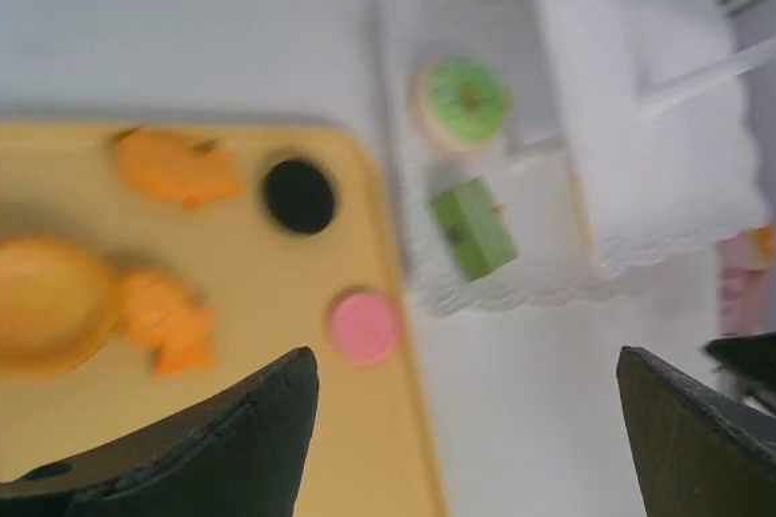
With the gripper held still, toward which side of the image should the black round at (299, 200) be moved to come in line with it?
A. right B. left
A
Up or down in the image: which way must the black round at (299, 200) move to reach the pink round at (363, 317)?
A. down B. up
A
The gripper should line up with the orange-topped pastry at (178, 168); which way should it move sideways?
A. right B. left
B
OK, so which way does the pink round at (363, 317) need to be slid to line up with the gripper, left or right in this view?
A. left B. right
B
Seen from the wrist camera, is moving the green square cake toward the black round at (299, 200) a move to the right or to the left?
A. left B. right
A
